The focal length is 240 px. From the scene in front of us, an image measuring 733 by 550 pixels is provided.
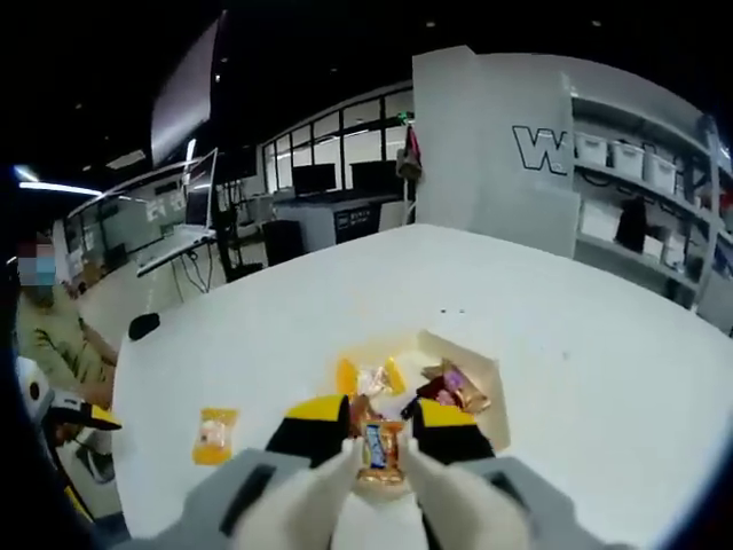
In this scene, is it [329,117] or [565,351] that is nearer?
[565,351]

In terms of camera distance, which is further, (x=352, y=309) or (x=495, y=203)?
(x=495, y=203)

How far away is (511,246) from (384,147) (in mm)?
3206

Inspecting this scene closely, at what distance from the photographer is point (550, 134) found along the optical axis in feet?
4.802

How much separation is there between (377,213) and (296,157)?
11.763ft

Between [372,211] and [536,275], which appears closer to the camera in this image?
[536,275]

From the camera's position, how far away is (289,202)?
2437 millimetres

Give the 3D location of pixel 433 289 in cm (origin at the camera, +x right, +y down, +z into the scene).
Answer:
(11.4, 0.0, 49.0)

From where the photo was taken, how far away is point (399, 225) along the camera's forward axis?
2.516m

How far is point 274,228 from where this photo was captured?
2374 millimetres

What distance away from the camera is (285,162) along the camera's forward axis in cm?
475.9

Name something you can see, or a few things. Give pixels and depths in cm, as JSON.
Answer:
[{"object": "small orange-and-blue wrapped candy", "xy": [380, 449], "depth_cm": 10.0}, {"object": "tray", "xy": [496, 395], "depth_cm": 21.6}]

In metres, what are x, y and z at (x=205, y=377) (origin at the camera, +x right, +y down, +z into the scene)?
(-0.250, 0.128, 0.266)

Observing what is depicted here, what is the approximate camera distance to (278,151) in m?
4.805

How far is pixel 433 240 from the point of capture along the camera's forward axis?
2.707 feet

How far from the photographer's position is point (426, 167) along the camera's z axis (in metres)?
2.286

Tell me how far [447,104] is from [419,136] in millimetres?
488

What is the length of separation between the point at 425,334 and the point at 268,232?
8.305ft
